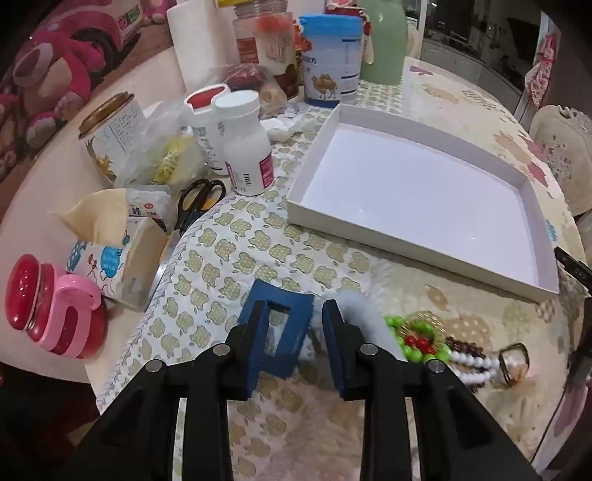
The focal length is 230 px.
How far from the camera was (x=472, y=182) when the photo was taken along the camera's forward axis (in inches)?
9.31

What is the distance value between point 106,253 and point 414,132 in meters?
0.413

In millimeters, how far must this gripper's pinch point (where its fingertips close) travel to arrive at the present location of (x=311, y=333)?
54

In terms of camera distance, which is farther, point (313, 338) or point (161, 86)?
point (161, 86)

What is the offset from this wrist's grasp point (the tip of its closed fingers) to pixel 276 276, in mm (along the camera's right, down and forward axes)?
(-16, -11, 65)

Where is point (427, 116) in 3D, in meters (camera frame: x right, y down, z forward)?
(0.248, -0.249, 0.324)

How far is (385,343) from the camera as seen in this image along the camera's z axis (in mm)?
124

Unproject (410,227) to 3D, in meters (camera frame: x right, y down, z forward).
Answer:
(0.116, -0.021, 0.209)

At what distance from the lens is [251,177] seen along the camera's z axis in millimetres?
220

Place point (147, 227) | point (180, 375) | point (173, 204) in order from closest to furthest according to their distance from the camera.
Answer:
1. point (180, 375)
2. point (147, 227)
3. point (173, 204)

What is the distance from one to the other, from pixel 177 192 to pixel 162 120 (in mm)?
91

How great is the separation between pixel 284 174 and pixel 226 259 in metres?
0.123

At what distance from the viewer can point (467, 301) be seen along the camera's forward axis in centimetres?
16.9

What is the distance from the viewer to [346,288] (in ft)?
0.614

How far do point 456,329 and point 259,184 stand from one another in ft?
0.794

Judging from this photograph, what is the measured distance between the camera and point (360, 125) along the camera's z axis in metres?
0.296

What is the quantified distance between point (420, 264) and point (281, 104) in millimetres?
310

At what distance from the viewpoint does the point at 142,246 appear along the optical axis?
0.614 feet

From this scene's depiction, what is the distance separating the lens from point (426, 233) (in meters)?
0.204

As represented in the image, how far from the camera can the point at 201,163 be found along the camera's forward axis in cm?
24.5

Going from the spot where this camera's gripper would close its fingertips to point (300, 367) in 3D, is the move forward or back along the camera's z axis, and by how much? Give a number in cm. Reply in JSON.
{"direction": "forward", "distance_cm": 2.8}

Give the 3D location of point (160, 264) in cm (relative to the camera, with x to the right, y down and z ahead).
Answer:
(-14.3, 1.7, 21.0)

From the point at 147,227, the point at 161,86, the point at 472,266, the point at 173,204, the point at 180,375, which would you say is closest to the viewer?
the point at 180,375

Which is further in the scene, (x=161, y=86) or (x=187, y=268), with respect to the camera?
(x=161, y=86)

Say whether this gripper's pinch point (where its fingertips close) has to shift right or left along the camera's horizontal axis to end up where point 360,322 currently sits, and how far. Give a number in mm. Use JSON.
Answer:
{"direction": "right", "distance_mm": 40}

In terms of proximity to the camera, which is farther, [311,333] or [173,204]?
[173,204]

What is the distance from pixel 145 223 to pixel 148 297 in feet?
0.244
